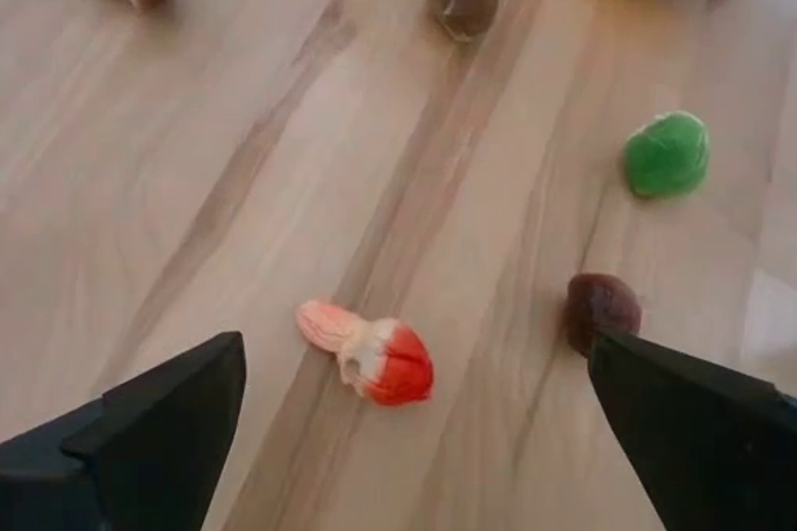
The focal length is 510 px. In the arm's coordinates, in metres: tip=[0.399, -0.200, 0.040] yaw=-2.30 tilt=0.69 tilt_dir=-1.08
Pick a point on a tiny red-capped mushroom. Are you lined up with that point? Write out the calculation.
Tiny red-capped mushroom: pixel (382, 356)
Going straight down, the gripper lands at: (380, 369)
Gap right in the picture ~ 0.001 m
Gap up in the picture ~ 0.003 m
Picture right, in the arm's axes = (cos(yaw), sin(yaw)) = (cos(-2.30), sin(-2.30)) = (-0.666, -0.746)
Picture up, in the arm's axes = (-sin(yaw), cos(yaw)) = (0.746, -0.666)
Move = gap right * picture right + gap up * picture up = 0.001 * (-0.666, -0.746) + 0.003 * (0.746, -0.666) = (0.002, -0.003) m
Goal = tip + move = (0.399, -0.200) + (0.002, -0.003) = (0.401, -0.203) m
Length of the move = sqrt(0.002**2 + (-0.003)**2) = 0.004 m
Lined up (within 0.02 m)? 0.004 < 0.02, so yes
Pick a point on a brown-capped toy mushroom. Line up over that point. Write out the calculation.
Brown-capped toy mushroom: pixel (465, 13)
Going straight down, the gripper lands at: (380, 369)
Gap right in the picture ~ 0.033 m
Gap up in the picture ~ 0.125 m
Picture right, in the arm's axes = (cos(yaw), sin(yaw)) = (cos(-2.30), sin(-2.30)) = (-0.666, -0.746)
Picture up, in the arm's axes = (-sin(yaw), cos(yaw)) = (0.746, -0.666)
Move = gap right * picture right + gap up * picture up = 0.033 * (-0.666, -0.746) + 0.125 * (0.746, -0.666) = (0.071, -0.108) m
Goal = tip + move = (0.399, -0.200) + (0.071, -0.108) = (0.470, -0.308) m
Length of the move = sqrt(0.071**2 + (-0.108)**2) = 0.129 m
Lined up already (within 0.02 m)? 0.129 >= 0.02, so no
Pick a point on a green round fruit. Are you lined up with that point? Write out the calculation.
Green round fruit: pixel (667, 146)
Going straight down, the gripper lands at: (380, 369)
Gap right in the picture ~ 0.105 m
Gap up in the picture ~ 0.079 m
Picture right, in the arm's axes = (cos(yaw), sin(yaw)) = (cos(-2.30), sin(-2.30)) = (-0.666, -0.746)
Picture up, in the arm's axes = (-sin(yaw), cos(yaw)) = (0.746, -0.666)
Move = gap right * picture right + gap up * picture up = 0.105 * (-0.666, -0.746) + 0.079 * (0.746, -0.666) = (-0.011, -0.131) m
Goal = tip + move = (0.399, -0.200) + (-0.011, -0.131) = (0.388, -0.331) m
Length of the move = sqrt((-0.011)**2 + (-0.131)**2) = 0.131 m
Lined up (within 0.02 m)? 0.131 >= 0.02, so no
